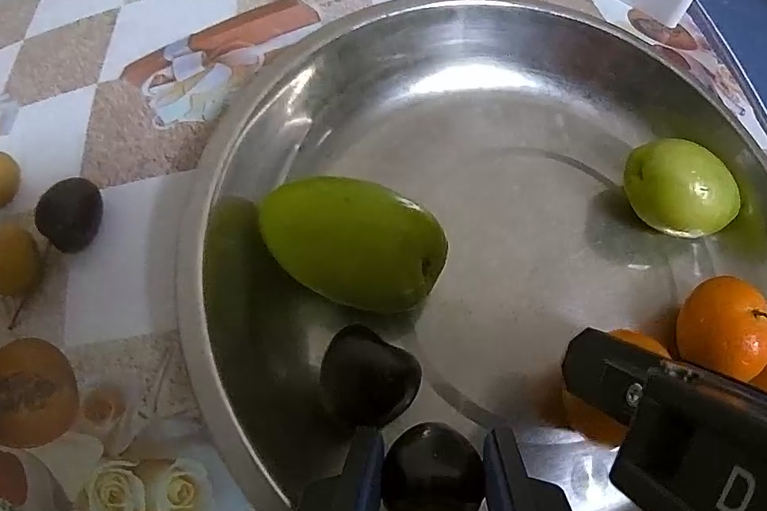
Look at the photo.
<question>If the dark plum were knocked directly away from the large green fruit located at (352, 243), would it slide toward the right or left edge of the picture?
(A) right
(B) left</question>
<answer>B</answer>
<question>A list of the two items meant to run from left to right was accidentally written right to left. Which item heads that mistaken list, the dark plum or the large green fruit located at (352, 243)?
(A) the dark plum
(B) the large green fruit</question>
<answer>B</answer>
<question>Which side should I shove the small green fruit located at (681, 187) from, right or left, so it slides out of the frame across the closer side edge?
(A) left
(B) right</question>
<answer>A</answer>
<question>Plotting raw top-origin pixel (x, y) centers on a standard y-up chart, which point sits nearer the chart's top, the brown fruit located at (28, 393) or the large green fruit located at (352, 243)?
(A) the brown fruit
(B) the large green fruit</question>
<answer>A</answer>
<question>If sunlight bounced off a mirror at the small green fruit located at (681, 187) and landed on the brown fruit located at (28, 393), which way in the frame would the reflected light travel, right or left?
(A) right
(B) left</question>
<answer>B</answer>
